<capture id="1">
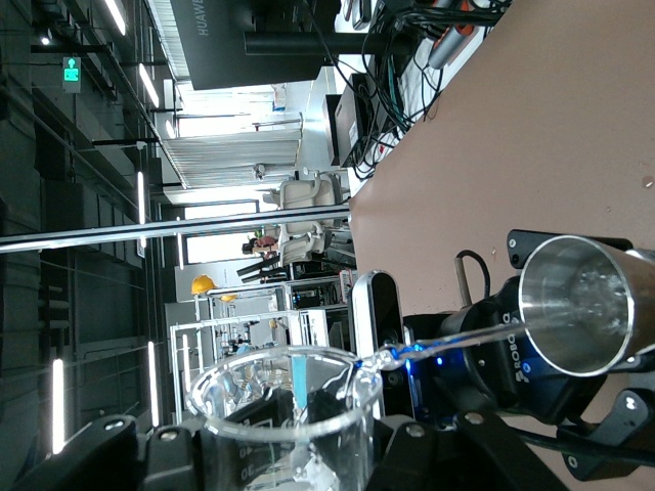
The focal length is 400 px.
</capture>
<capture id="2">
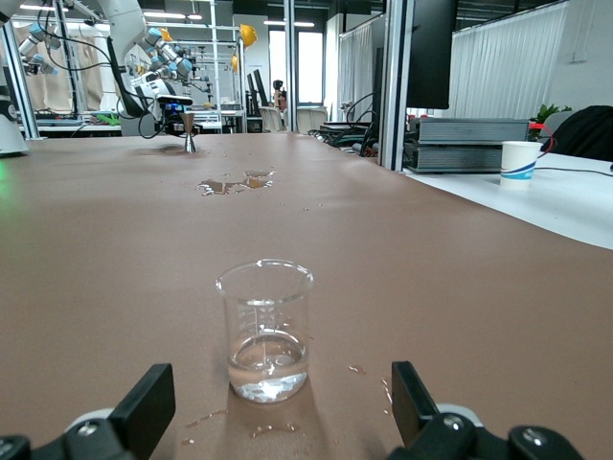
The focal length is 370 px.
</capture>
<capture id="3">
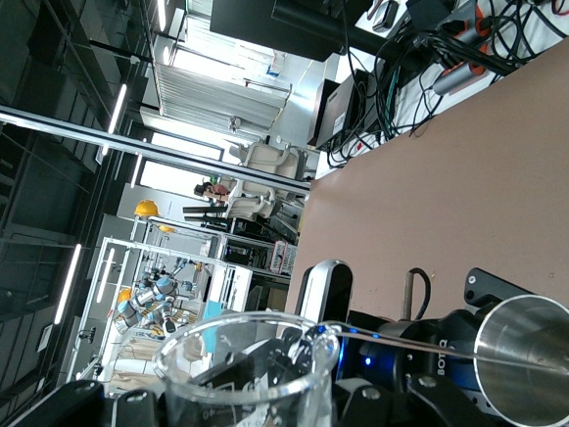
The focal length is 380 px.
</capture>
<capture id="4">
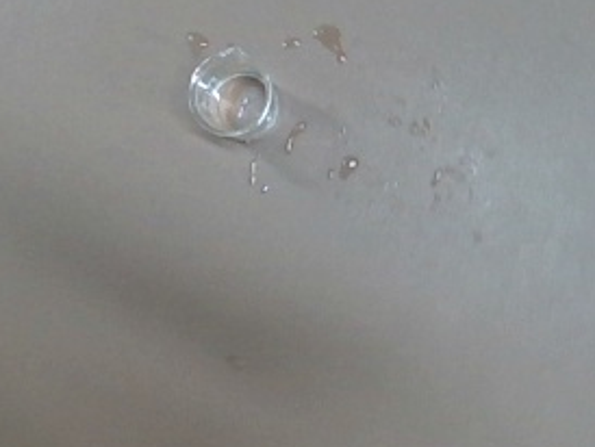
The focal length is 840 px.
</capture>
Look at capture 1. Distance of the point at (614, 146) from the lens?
The point at (614, 146) lies at roughly 37.3 cm from the camera.
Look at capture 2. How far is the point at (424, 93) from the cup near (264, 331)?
The vector from the point at (424, 93) to the cup near (264, 331) has a length of 111.3 cm.
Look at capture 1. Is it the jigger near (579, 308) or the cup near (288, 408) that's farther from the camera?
Of the jigger near (579, 308) and the cup near (288, 408), the camera is farther from the jigger.
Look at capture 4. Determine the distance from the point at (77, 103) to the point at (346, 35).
The point at (77, 103) and the point at (346, 35) are 18.7 cm apart.
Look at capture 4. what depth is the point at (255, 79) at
Along the camera's viewing axis, the point at (255, 79) is 55.3 cm out.
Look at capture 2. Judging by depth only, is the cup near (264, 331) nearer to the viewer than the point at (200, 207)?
Yes
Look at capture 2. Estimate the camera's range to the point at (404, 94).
The camera is separated from the point at (404, 94) by 73.3 cm.
